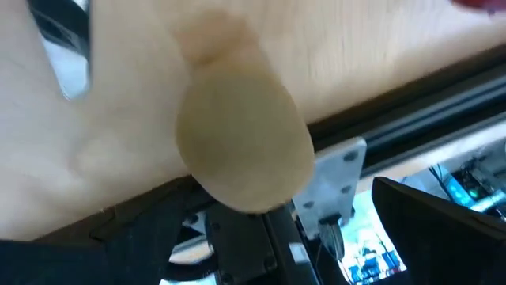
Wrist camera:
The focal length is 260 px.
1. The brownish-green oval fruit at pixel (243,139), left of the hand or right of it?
Left.
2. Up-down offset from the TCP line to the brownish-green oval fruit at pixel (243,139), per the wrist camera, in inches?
Up 1.1 inches.
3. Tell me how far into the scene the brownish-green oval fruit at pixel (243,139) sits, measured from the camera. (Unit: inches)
3.3 inches.
